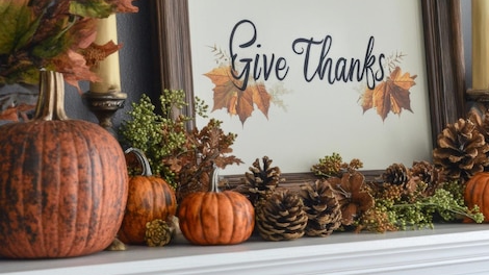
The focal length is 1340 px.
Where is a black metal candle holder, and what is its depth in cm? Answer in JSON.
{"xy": [105, 106], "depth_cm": 148.8}
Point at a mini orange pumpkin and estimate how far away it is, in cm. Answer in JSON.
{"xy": [145, 202], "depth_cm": 144.3}
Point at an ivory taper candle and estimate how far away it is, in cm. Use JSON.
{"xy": [484, 31], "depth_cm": 176.5}
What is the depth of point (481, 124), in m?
1.68
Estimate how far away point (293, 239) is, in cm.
147.2
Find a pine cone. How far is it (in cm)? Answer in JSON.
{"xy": [461, 151], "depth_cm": 164.8}
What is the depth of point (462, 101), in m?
1.78
